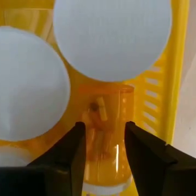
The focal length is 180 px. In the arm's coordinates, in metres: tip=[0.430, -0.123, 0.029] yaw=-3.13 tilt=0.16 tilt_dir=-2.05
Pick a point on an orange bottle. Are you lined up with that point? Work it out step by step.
Orange bottle: pixel (105, 116)
Going straight down, the gripper lands at: (107, 128)
Gap right in the picture: about -0.002 m
Gap up in the picture: about 0.009 m
Picture right, in the arm's axes = (cos(yaw), sin(yaw)) = (cos(-3.13), sin(-3.13)) = (-1.000, -0.012)
Picture up, in the arm's axes = (-sin(yaw), cos(yaw)) = (0.012, -1.000)
Move = gap right * picture right + gap up * picture up = -0.002 * (-1.000, -0.012) + 0.009 * (0.012, -1.000) = (0.002, -0.009) m
Target = tip + move = (0.430, -0.123) + (0.002, -0.009) = (0.432, -0.132) m
Distance to move = sqrt(0.002^2 + (-0.009)^2) = 0.009 m
Lined up (within 0.02 m)? 0.009 < 0.02, so yes
